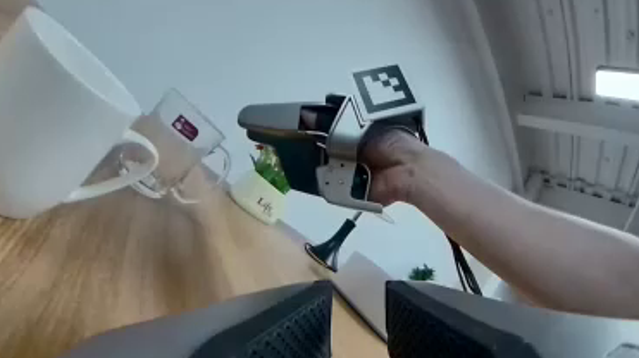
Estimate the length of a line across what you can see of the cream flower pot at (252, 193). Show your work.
True span ≈ 12.7 cm
Edges: (236, 181), (281, 215)
Span in pixels = sqrt((281 - 236)^2 + (215 - 181)^2) = 56 px
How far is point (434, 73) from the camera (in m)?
1.737
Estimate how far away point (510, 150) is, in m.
2.579
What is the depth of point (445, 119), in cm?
188.8
